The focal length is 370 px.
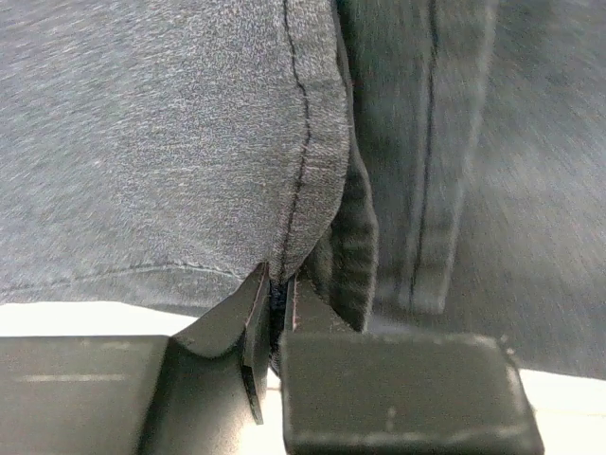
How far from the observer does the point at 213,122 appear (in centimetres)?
14.3

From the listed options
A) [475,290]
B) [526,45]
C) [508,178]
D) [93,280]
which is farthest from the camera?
[93,280]

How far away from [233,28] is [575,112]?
0.389ft

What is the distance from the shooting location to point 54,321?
0.273 m

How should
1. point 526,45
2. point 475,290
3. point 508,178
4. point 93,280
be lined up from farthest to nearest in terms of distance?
point 93,280 → point 475,290 → point 508,178 → point 526,45

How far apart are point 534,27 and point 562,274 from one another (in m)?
0.100

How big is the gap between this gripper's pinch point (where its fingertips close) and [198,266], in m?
0.048

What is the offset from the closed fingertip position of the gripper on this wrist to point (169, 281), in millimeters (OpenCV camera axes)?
(-56, 8, 31)

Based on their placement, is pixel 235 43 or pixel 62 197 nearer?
pixel 235 43

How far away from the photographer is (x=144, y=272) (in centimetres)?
18.3

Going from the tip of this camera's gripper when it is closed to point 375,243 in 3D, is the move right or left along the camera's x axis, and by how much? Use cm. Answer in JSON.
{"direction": "right", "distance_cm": 3.5}

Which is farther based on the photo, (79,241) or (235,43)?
(79,241)

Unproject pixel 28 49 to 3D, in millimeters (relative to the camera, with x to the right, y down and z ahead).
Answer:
(-106, -72, 146)

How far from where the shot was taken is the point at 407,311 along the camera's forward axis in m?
0.169

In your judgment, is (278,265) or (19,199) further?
(19,199)

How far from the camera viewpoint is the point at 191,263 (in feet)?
0.576

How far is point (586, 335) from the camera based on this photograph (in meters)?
0.163

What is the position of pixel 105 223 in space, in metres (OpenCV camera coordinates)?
(-0.090, -0.004, 0.174)

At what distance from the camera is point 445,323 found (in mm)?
171

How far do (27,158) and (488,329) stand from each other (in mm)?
224

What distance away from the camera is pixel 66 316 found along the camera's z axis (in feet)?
0.880

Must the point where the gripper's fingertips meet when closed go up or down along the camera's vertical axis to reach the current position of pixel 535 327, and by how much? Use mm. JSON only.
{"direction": "down", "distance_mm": 27}

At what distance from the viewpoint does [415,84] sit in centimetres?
10.9

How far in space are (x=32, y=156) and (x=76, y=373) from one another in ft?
0.543

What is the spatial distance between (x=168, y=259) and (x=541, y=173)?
16.2cm

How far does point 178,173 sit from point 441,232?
0.109 metres

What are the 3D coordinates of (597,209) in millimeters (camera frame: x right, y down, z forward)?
(115, -8, 139)
